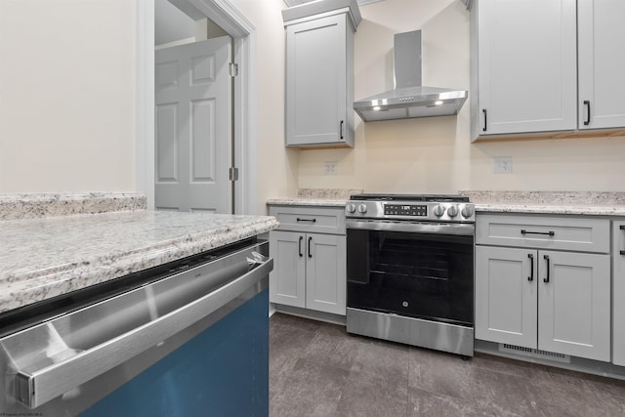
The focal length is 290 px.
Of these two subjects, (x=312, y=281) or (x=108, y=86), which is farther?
(x=312, y=281)

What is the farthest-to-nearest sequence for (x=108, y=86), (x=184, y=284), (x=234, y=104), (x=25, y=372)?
1. (x=234, y=104)
2. (x=108, y=86)
3. (x=184, y=284)
4. (x=25, y=372)

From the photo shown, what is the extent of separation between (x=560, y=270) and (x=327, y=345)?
4.78ft

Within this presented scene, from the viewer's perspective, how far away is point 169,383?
53 cm

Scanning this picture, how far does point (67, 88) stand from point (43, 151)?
245 millimetres

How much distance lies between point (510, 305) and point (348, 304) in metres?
1.00

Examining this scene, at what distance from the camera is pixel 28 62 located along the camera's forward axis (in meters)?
0.93

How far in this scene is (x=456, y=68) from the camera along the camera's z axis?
2.44m

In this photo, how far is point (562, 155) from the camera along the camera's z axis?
2.19 m

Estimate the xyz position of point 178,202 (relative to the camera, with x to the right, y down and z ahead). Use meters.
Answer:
(-1.06, -0.05, 2.33)

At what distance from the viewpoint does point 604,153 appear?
2.10 metres

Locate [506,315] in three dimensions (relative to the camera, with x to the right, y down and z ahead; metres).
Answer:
(1.18, 0.65, 1.79)

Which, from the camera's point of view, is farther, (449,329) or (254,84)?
(254,84)

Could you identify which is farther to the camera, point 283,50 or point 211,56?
point 283,50

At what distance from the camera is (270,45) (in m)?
2.44

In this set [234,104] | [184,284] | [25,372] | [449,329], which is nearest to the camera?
[25,372]

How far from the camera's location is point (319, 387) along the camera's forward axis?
1.55m

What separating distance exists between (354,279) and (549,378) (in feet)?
3.91

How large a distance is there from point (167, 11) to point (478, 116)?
3.05m

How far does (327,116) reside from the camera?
254 centimetres

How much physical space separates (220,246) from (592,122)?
2407 millimetres

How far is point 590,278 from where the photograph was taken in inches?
64.2

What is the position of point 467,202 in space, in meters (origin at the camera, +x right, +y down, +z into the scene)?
(0.98, -0.04, 1.87)
